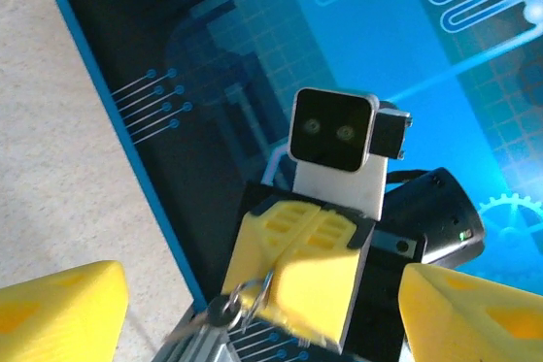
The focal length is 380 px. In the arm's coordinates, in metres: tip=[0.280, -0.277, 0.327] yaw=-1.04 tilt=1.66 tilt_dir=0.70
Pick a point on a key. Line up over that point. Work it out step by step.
Key: at (227, 310)
Spot straight below the gripper: left of the image
Error right in the image ≈ 0.022 m
Error up in the image ≈ 0.026 m
Image right, in the arm's axes = (cos(yaw), sin(yaw)) = (cos(-1.04), sin(-1.04)) = (0.506, -0.862)
Image up, in the arm's axes = (-sin(yaw), cos(yaw)) = (0.862, 0.506)
Move = error right · image right + error up · image up = 0.022 · (0.506, -0.862) + 0.026 · (0.862, 0.506) = (0.034, -0.006) m
Target = tip + move = (0.280, -0.277) + (0.034, -0.006) = (0.314, -0.283) m
Length of the move = √(0.034² + (-0.006)²) = 0.035 m
Already lined up (within 0.02 m)? 0.035 ≥ 0.02, so no
